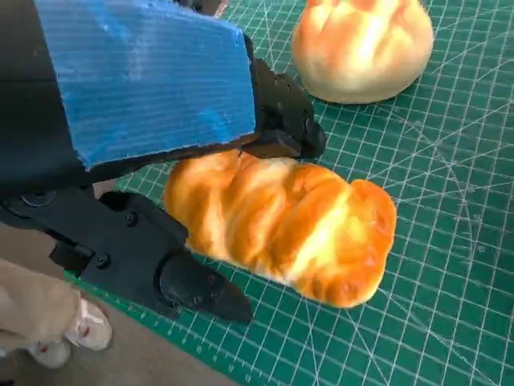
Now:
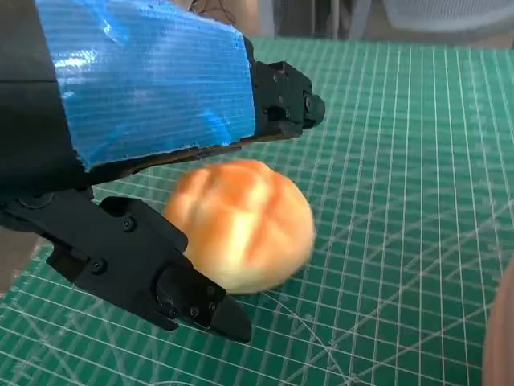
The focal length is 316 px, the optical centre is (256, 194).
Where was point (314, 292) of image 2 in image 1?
[423, 104]
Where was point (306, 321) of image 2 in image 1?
[414, 124]
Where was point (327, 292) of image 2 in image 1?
[435, 104]
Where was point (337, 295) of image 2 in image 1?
[445, 106]
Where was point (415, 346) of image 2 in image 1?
out of view
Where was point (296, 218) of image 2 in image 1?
[421, 24]
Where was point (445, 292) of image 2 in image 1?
out of view
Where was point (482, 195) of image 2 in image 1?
out of view
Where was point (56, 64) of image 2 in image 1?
moved
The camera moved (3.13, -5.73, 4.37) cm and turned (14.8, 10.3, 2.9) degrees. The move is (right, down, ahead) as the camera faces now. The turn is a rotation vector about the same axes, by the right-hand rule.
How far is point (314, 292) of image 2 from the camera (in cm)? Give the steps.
In image 1: (423, 104)
Lens distortion: small
Without the rotation = (423, 104) rotated by (-14.8, -10.3, -2.9) degrees = (349, 185)
Parallax in y = 185 − 292 = -107 px
Pixels from centre = 185 − 194 = -9 px
Depth = (focal length × move down − pixels from centre × move ahead) ÷ parallax = (316 × (-5.73) − (-9) × 4.37) ÷ (-107) = (-1810.68 − (-39.33)) ÷ (-107) = -1771.35 ÷ (-107) = 16.6 cm
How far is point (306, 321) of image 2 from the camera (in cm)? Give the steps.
In image 1: (414, 124)
Lens distortion: small
Without the rotation = (414, 124) rotated by (-14.8, -10.3, -2.9) degrees = (344, 203)
Parallax in y = 203 − 321 = -118 px
Pixels from centre = 203 − 194 = 9 px
Depth = (focal length × move down − pixels from centre × move ahead) ÷ parallax = (316 × (-5.73) − 9 × 4.37) ÷ (-118) = (-1810.68 − 39.33) ÷ (-118) = -1850.01 ÷ (-118) = 15.7 cm
